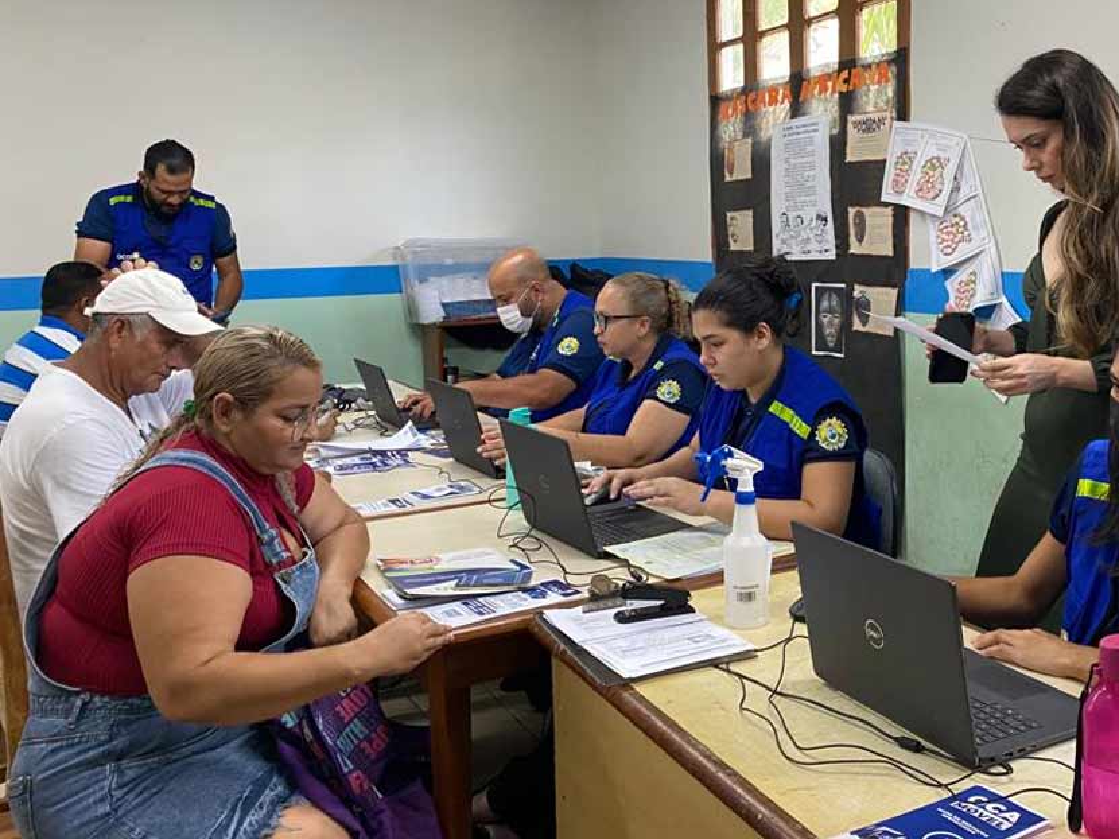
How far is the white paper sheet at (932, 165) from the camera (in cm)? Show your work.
Opposite edges: (945, 129), (925, 214)
Actual span ~ 29.0 cm
Apparent span = sqrt((945 - 925)**2 + (214 - 129)**2) = 87 px
Focal length ~ 1160 px
Distance from the camera = focal length * actual span / apparent span = 1160 * 29.0 / 87 = 386.7 cm
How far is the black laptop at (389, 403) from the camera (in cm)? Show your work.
Opposite edges: (354, 358), (437, 426)
Actual span ~ 34.1 cm
Apparent span = sqrt((437 - 354)**2 + (426 - 358)**2) = 107 px
Distance from the camera = focal length * actual span / apparent span = 1160 * 34.1 / 107 = 369.7 cm
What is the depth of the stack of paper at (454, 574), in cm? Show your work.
Opposite edges: (386, 581), (531, 567)
Actual span ~ 25.6 cm
Apparent span = sqrt((531 - 386)**2 + (581 - 567)**2) = 146 px
Distance from the camera = focal length * actual span / apparent span = 1160 * 25.6 / 146 = 203.4 cm
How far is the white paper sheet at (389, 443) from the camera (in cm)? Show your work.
Opposite edges: (318, 451), (435, 439)
Actual span ~ 33.8 cm
Apparent span = sqrt((435 - 318)**2 + (451 - 439)**2) = 118 px
Distance from the camera = focal length * actual span / apparent span = 1160 * 33.8 / 118 = 332.3 cm
